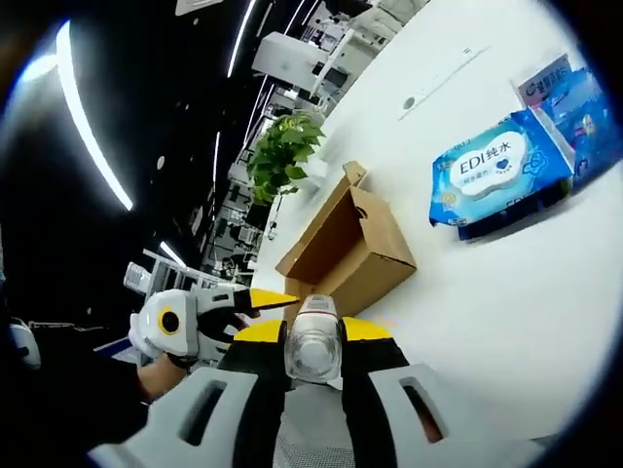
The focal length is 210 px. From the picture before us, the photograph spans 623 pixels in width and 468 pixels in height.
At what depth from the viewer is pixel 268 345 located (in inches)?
3.00

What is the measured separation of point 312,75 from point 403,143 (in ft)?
17.312

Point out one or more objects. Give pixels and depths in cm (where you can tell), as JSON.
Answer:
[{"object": "potted plant", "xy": [282, 156], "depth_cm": 66.3}, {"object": "tabletop", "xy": [487, 292]}, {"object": "wipes pack", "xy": [493, 175]}, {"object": "bottle", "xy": [313, 341], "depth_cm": 9.0}, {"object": "open brown cardboard shoe box", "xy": [341, 253], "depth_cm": 46.2}]

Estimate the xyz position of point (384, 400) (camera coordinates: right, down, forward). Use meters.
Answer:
(0.021, 0.050, 0.042)

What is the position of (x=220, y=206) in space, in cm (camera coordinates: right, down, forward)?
(-277.9, -71.7, 576.4)

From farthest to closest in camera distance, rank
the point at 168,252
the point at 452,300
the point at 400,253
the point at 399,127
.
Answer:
the point at 168,252
the point at 399,127
the point at 400,253
the point at 452,300

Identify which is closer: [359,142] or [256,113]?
[359,142]

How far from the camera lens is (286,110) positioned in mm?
5091

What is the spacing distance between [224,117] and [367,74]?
4754 millimetres

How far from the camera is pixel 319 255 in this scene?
466mm

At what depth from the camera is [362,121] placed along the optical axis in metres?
0.600

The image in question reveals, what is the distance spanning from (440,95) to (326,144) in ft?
2.146

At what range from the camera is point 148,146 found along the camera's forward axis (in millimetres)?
2099

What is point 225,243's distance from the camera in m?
5.770

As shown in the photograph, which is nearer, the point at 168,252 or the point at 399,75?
the point at 399,75

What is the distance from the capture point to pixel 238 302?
0.617 feet

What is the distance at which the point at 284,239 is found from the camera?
103.4 centimetres

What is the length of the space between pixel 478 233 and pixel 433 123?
23.6 cm
